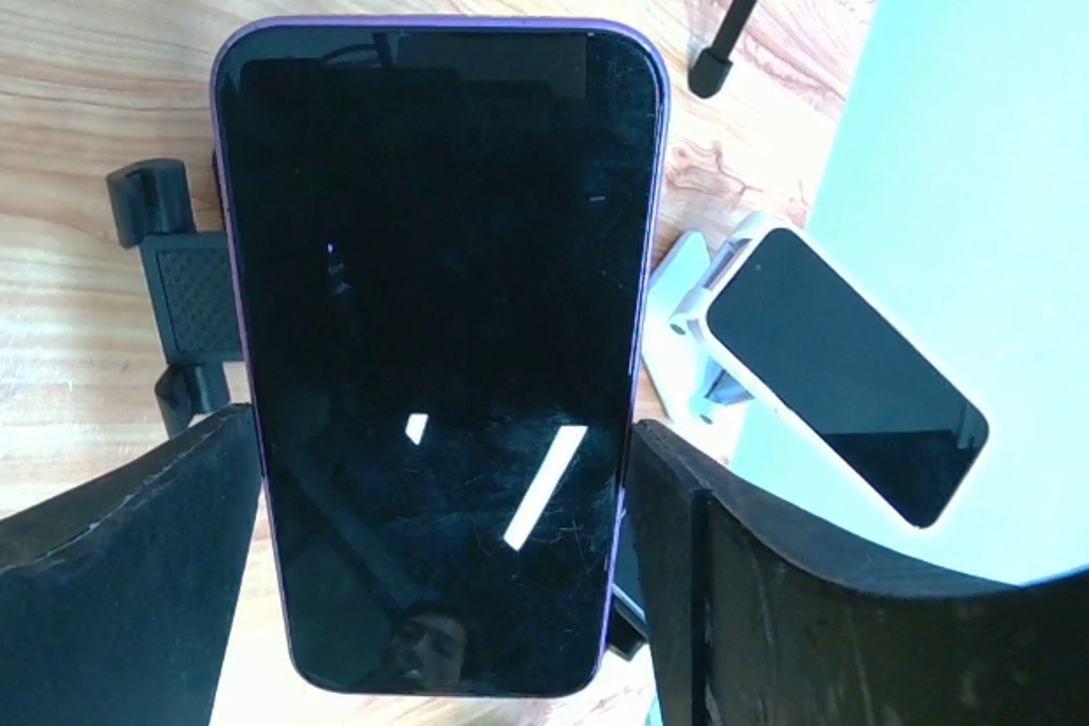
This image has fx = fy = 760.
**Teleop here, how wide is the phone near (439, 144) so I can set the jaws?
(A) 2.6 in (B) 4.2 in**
A

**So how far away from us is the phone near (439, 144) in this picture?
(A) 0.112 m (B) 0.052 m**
A

